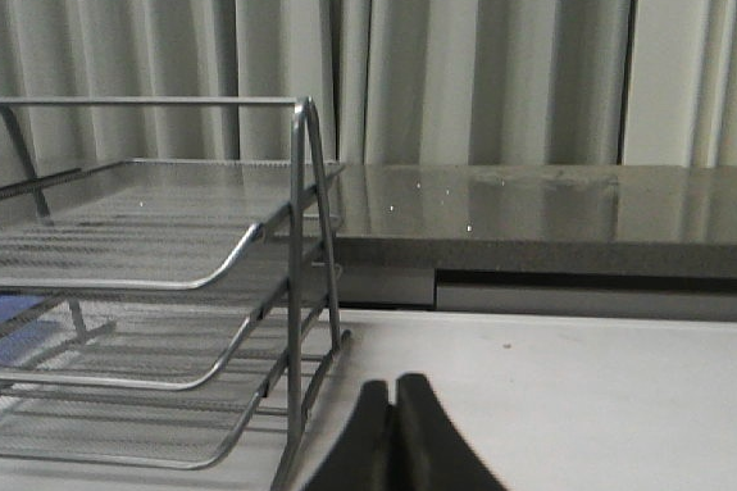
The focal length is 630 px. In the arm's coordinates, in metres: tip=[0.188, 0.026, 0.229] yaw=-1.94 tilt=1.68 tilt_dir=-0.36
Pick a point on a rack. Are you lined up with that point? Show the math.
Rack: pixel (103, 294)
Where the gripper would land, going straight down: below the picture
Offset right in the picture ~ -0.189 m
Offset up in the picture ~ 0.278 m
Picture right, in the arm's axes = (cos(yaw), sin(yaw)) = (cos(-1.94), sin(-1.94)) = (-0.361, -0.933)
Picture up, in the arm's axes = (-sin(yaw), cos(yaw)) = (0.933, -0.361)
Move = offset right * picture right + offset up * picture up = -0.189 * (-0.361, -0.933) + 0.278 * (0.933, -0.361) = (0.328, 0.076) m
New position = tip + move = (0.188, 0.026) + (0.328, 0.076) = (0.516, 0.102) m
Length of the move = sqrt(0.328**2 + 0.076**2) = 0.337 m
Lined up (within 0.02 m)? 0.337 >= 0.02, so no
